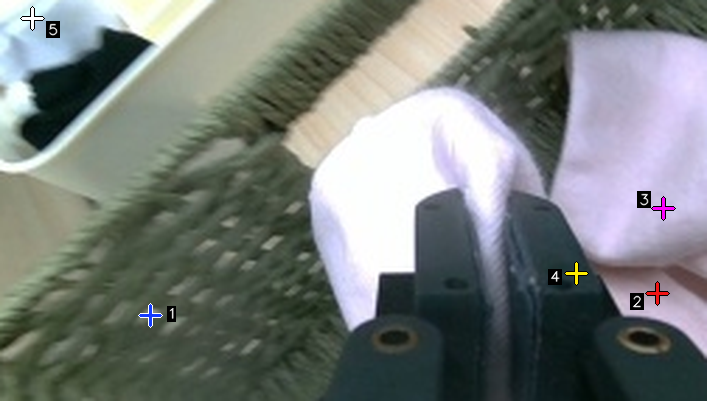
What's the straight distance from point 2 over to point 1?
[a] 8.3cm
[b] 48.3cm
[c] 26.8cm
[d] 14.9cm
[d]
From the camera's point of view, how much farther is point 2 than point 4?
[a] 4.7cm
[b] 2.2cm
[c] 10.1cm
[c]
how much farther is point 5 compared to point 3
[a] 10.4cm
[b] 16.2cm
[a]
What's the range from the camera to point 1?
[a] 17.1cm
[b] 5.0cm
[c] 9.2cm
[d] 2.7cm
[a]
